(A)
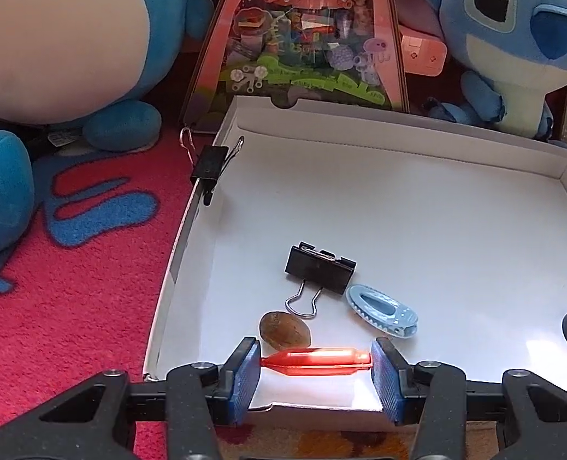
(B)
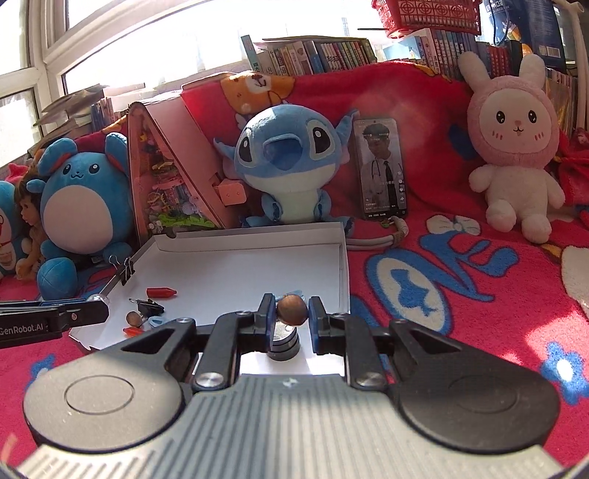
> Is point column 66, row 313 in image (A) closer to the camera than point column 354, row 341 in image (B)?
No.
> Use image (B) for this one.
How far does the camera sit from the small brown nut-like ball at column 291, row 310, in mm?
~118 mm.
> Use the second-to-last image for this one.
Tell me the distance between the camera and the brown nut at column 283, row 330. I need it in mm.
~176 mm.
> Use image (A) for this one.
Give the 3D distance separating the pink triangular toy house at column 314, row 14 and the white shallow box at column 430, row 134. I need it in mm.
~127 mm.
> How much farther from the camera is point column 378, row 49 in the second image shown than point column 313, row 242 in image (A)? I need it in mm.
190 mm.
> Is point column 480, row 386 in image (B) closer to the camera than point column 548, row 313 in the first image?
Yes.
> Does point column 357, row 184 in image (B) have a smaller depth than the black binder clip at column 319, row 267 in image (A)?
No.
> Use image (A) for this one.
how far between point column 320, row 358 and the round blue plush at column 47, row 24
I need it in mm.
~244 mm.
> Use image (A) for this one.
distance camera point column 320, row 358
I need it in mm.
~149 mm.
